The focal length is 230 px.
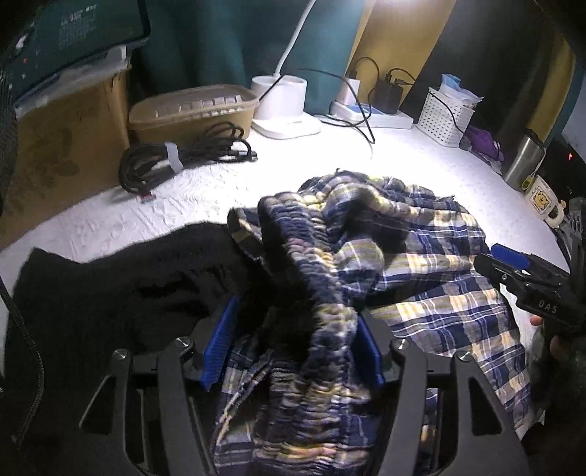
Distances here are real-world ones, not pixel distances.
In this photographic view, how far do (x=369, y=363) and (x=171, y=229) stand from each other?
16.3 centimetres

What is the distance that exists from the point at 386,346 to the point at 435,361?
21mm

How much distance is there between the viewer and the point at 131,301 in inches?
4.01

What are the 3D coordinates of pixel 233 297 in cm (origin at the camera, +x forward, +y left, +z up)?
(10.6, 2.8, -2.7)

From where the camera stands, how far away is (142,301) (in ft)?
0.34

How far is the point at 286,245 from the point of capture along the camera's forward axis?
0.09 m

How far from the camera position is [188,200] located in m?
0.18

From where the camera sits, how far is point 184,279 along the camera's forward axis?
0.367 feet

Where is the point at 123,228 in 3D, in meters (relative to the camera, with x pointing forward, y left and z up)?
(0.152, 0.143, 0.013)

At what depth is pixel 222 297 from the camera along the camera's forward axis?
106 mm

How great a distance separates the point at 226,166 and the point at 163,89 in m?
0.19

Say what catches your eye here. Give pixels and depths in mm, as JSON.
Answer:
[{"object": "ruffled elastic waistband", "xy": [315, 256], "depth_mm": 91}]

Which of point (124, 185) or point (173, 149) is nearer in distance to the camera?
point (124, 185)

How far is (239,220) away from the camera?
0.449 feet

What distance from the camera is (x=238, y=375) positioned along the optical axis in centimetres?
8.7

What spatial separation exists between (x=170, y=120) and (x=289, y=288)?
0.21m

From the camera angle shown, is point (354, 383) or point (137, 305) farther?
point (137, 305)

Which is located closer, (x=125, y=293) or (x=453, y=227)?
(x=125, y=293)
